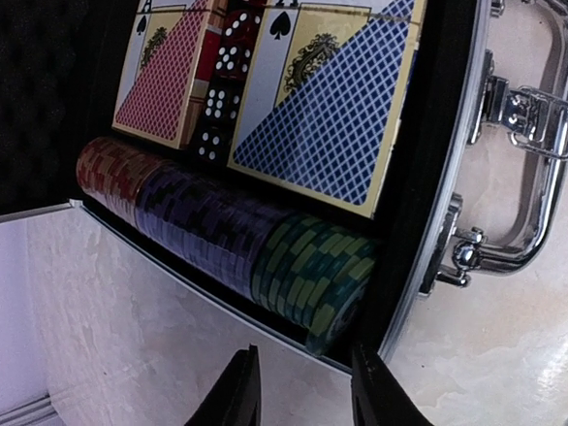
From where the picture was taken, the thin green chip at [278, 287] is about 11 cm away.
As shown by the wrist cam, the gripper reaches the thin green chip at [278, 287] in aim by moving up.
